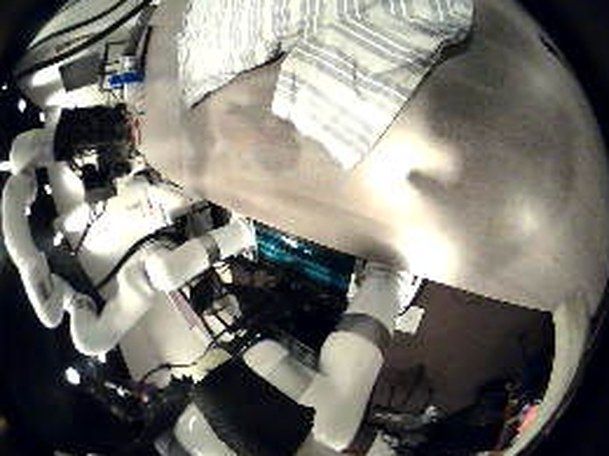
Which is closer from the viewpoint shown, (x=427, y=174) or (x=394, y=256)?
(x=427, y=174)

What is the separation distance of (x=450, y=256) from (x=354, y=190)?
6.06 inches

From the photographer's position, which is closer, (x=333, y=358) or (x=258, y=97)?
(x=333, y=358)

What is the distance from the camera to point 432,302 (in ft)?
3.067

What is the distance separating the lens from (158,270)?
33.5 centimetres

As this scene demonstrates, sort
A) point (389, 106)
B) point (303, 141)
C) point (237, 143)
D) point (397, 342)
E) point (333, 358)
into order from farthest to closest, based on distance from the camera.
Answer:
point (397, 342), point (237, 143), point (303, 141), point (333, 358), point (389, 106)

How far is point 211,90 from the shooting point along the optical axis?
0.305m

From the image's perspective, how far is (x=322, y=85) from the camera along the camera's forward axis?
7.30 inches

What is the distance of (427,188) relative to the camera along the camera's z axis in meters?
0.181

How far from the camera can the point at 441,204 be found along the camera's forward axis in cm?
17.7

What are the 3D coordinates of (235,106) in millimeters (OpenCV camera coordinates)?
(-132, -243, 291)

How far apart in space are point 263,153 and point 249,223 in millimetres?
296

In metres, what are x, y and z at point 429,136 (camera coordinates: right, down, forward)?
(0.140, -0.100, 0.158)

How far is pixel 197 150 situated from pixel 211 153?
8.3 cm

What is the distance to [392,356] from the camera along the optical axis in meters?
1.254

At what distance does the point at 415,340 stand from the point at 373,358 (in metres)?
1.346

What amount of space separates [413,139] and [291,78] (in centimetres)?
17.7

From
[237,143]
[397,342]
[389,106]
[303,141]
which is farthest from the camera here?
[397,342]

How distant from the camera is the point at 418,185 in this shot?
18.6 cm

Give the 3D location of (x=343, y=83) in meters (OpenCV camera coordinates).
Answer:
(0.049, -0.173, 0.173)

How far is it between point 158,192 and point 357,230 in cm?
278.9

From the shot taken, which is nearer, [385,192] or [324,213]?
[385,192]

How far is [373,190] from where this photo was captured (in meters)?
0.219
